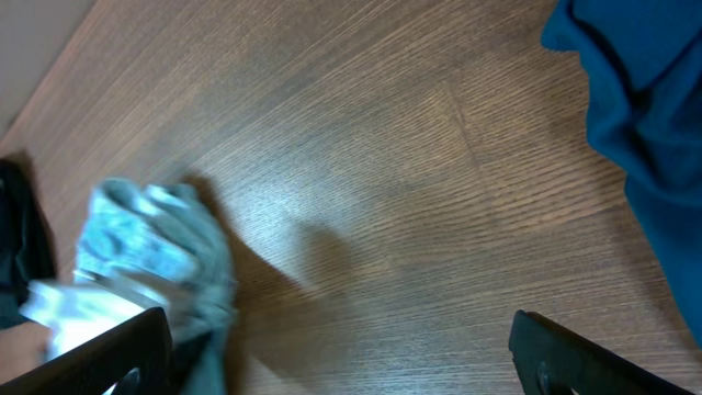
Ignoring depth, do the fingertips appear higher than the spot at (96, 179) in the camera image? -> No.
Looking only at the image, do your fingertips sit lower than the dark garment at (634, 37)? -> Yes.
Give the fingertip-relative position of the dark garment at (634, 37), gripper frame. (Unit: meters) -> Relative to the gripper's fingertips, the dark garment at (634, 37) is positioned 0.107 m right, 0.070 m up and 0.074 m forward.
